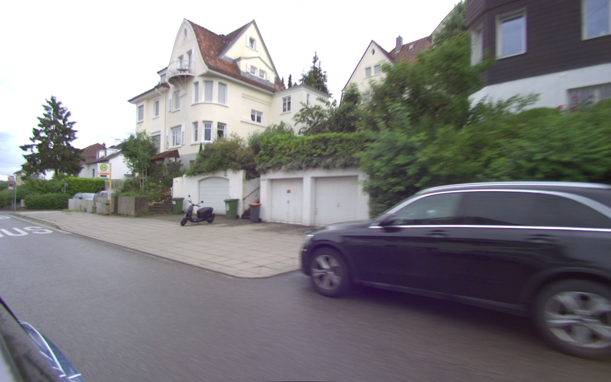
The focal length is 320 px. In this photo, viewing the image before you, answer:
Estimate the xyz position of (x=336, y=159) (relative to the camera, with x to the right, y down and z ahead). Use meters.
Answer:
(1.47, -1.23, 12.95)

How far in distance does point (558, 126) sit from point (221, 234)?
9.39m

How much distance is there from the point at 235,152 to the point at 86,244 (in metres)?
9.47

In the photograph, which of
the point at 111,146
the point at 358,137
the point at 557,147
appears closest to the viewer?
the point at 557,147

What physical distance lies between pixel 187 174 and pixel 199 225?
26.3 ft

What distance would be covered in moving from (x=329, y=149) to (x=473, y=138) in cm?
640

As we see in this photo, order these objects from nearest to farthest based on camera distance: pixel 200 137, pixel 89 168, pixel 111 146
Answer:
1. pixel 200 137
2. pixel 89 168
3. pixel 111 146

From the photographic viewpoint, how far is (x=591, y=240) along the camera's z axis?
2968 mm

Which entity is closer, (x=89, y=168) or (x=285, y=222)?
(x=285, y=222)

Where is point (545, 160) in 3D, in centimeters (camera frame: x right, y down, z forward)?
(456, -53, 590)

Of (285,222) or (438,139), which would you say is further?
(285,222)

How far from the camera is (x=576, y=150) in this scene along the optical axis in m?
5.53

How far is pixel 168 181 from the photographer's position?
22445mm

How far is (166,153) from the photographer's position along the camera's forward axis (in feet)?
76.2

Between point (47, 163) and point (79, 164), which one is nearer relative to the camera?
point (47, 163)

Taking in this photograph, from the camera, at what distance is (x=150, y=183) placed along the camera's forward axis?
22.7m

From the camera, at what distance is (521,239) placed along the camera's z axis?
3.17 metres

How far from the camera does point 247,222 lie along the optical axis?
50.4 feet

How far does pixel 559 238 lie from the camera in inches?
116

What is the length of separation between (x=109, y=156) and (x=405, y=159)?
163ft

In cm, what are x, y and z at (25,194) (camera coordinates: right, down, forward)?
(-3168, 52, 3655)

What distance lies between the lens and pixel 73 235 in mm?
11790

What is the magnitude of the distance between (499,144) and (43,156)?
49.7 m
